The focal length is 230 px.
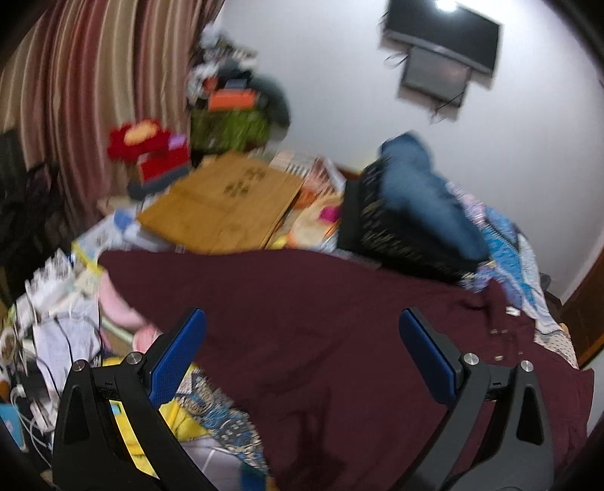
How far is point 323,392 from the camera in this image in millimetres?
211

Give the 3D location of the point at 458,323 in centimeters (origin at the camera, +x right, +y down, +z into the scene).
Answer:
(24.3, 12.4, 28.7)

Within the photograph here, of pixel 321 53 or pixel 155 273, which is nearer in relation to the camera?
pixel 155 273

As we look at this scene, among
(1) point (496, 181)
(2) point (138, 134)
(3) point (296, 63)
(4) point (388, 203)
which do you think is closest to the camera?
(4) point (388, 203)

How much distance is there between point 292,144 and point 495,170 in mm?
1519

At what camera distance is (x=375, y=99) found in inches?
49.57

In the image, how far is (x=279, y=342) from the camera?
0.271 metres

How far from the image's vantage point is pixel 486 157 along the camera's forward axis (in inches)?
43.31

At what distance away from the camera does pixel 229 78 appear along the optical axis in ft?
3.732

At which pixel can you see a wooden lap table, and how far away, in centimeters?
(223, 208), 59.3 centimeters

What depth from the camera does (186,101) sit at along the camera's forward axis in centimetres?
126.8

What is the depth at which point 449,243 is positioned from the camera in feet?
1.050

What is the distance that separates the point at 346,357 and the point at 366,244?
0.222 m

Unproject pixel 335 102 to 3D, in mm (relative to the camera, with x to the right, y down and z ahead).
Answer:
(223, -973, 1377)

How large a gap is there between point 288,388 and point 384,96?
5.236ft

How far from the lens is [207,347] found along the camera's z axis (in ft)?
0.878

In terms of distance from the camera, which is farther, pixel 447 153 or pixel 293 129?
pixel 293 129

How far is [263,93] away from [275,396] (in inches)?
62.29
